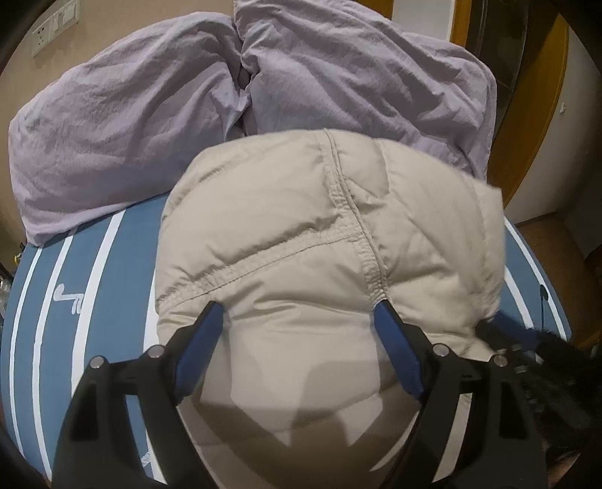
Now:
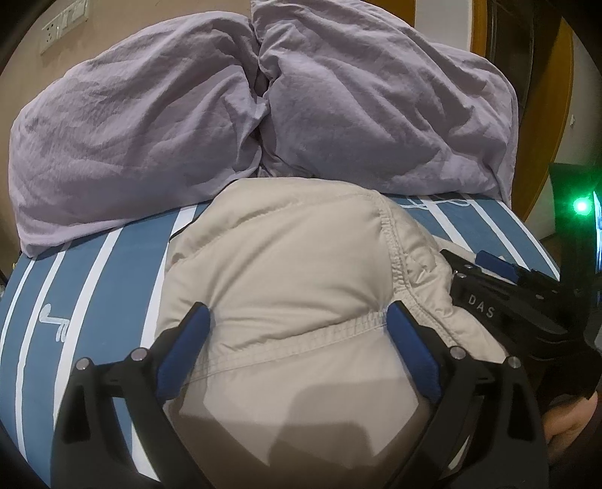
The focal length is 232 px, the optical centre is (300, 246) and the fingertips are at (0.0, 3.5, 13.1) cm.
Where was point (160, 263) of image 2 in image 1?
[161, 237]
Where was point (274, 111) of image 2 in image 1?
[255, 103]
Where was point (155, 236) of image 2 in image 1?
[155, 215]
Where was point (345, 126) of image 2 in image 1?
[315, 115]
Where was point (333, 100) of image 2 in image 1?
[305, 93]
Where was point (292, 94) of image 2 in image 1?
[269, 89]
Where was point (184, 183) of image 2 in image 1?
[178, 169]
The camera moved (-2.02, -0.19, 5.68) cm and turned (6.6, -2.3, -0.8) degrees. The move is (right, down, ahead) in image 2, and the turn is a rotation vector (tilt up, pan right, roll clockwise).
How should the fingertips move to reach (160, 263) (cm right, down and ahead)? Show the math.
In image 1: (161, 237)
Lens distortion: too large to triangulate
Estimated depth ≈ 23.8 cm
Right of the camera ≈ -16.5 cm
Down from the camera ≈ 2.1 cm
Offset = (right, down, depth) - fingertips = (-16.5, 2.1, 23.8) - (0.0, 3.5, 13.1) = (-16.5, -1.4, 10.7) cm
Between the fingers? no
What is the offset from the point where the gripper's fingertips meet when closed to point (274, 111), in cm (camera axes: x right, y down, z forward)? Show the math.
In image 1: (255, 103)
Lens distortion: too large to triangulate
Estimated depth ≈ 27.8 cm
Right of the camera ≈ -3.5 cm
Down from the camera ≈ -18.4 cm
Offset = (right, down, depth) - fingertips = (-3.5, -18.4, 27.8) - (0.0, 3.5, 13.1) = (-3.5, -21.9, 14.7) cm
Between the fingers? no
